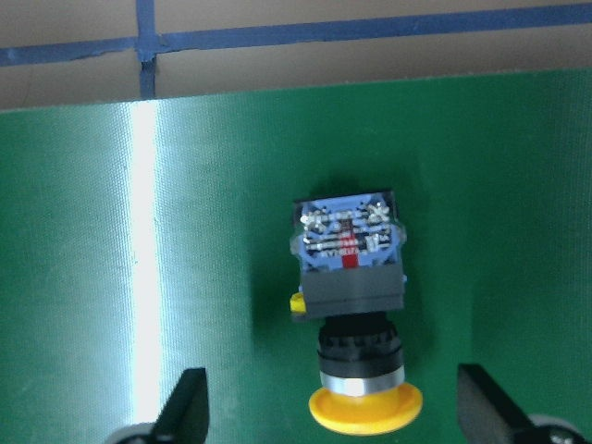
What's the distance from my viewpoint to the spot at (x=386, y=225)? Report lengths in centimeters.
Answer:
14.6 centimeters
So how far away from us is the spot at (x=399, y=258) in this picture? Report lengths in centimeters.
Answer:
14.6 centimeters
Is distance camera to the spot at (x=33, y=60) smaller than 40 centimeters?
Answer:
yes
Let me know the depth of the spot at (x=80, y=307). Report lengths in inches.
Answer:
6.9 inches
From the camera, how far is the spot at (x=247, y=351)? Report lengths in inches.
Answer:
6.8 inches
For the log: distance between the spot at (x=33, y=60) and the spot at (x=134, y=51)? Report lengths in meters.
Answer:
0.058 meters
